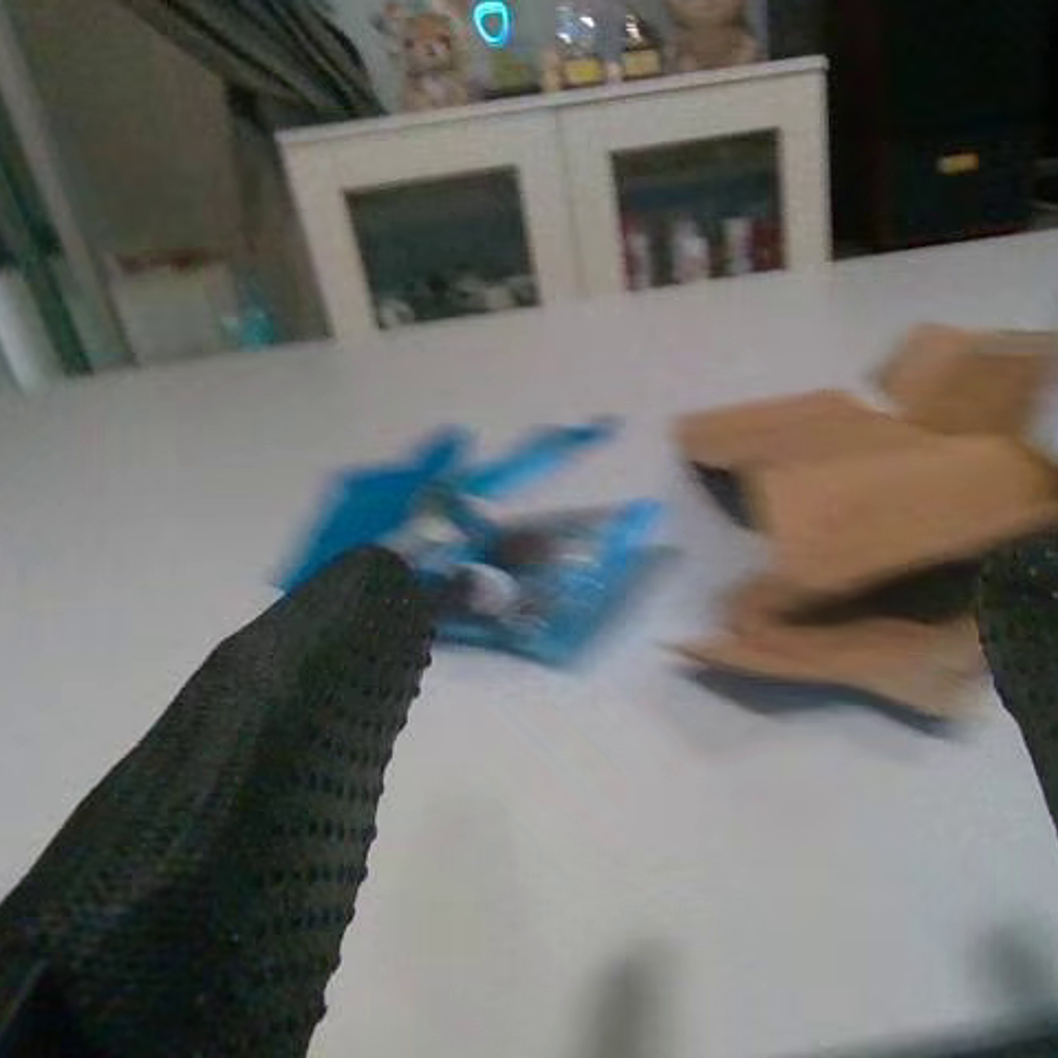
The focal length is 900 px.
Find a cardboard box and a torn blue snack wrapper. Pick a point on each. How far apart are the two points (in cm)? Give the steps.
Cardboard box: pixel (878, 508), depth: about 27.9 cm
Torn blue snack wrapper: pixel (530, 585), depth: about 30.4 cm
Difference across the image: about 11.4 cm
Depth difference = 30.4 - 27.9 = 2.5 cm
Total distance = sqrt(difference across the image^2 + depth difference^2) = sqrt(11.4^2 + 2.5^2) = 11.7 cm
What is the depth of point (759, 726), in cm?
24.4
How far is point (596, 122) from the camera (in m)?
1.164
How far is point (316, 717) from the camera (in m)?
0.072
